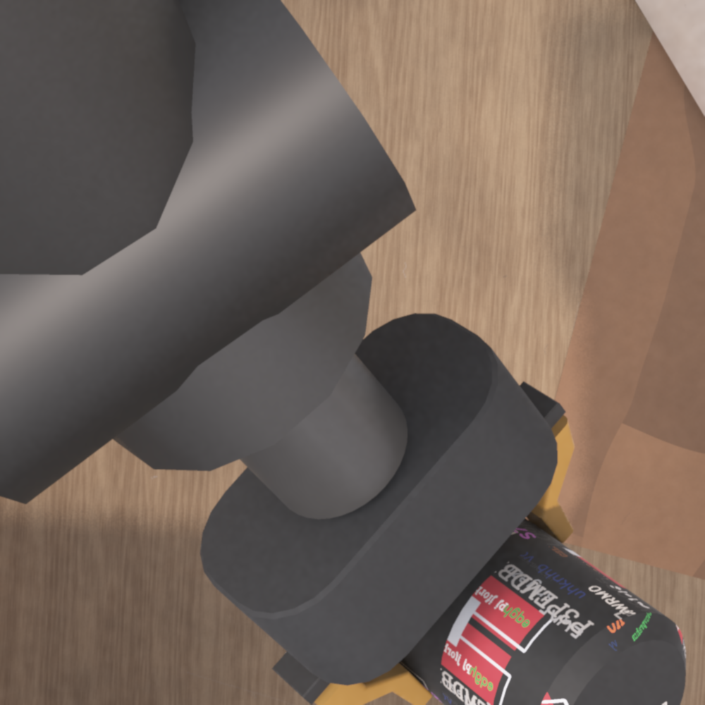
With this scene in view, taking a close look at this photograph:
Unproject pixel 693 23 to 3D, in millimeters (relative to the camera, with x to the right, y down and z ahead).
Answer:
(143, -138, 761)

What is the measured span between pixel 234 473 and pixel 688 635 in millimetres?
222

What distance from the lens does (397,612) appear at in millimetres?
524

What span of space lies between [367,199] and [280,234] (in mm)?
22

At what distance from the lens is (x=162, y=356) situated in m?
0.410

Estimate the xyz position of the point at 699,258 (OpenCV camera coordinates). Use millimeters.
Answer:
(159, -43, 834)

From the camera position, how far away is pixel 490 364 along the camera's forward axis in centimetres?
52.2

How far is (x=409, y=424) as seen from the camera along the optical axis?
52.3 centimetres

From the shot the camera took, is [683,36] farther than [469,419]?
Yes

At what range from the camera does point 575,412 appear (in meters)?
0.834

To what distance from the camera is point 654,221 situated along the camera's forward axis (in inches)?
32.82

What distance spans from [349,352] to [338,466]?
5.0cm

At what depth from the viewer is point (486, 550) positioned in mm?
538

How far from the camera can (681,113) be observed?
2.734 ft

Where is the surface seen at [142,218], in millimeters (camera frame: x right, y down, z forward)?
(-44, -28, 383)

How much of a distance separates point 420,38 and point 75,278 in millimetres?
472

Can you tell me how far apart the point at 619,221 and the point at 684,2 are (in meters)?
0.117

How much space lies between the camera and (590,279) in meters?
0.834

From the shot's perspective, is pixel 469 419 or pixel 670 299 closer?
pixel 469 419

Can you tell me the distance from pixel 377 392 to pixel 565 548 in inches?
4.29
